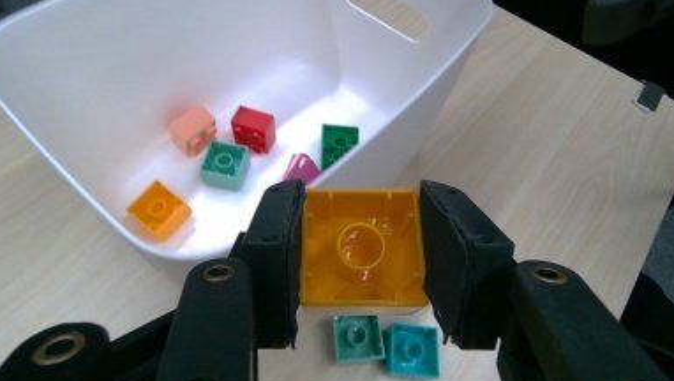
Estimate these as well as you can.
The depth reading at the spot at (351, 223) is 3.7 inches.
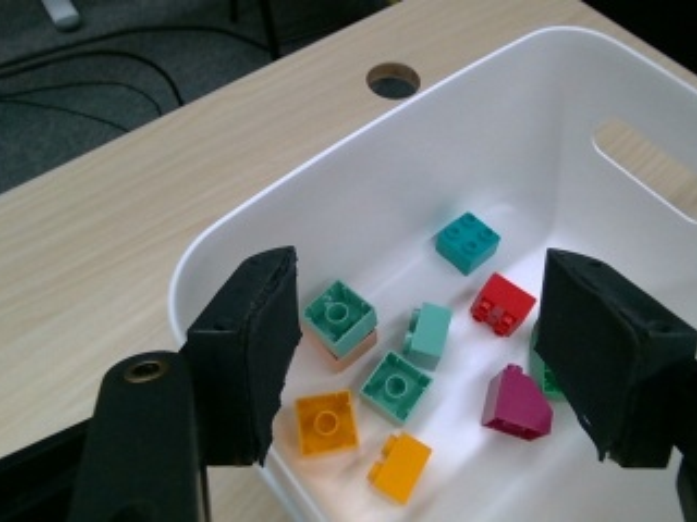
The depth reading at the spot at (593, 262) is 3.5 inches.
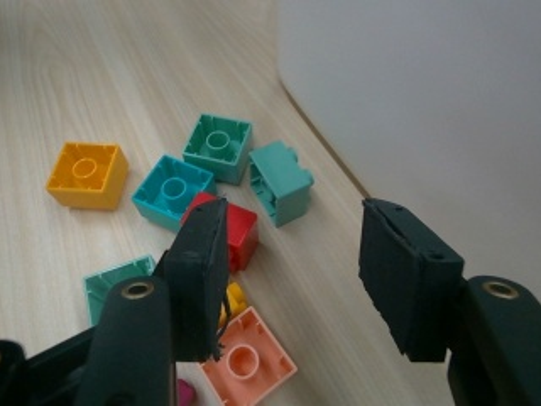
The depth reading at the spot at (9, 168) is 8.7 inches.
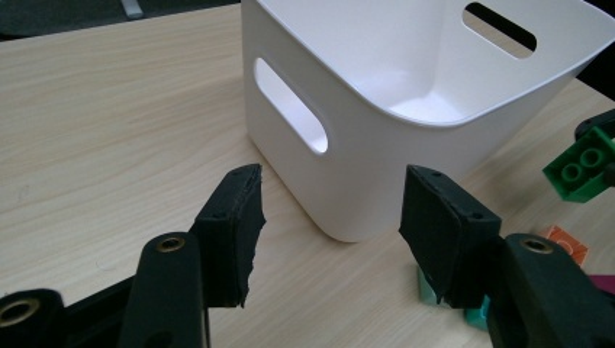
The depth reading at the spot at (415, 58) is 15.0 inches.
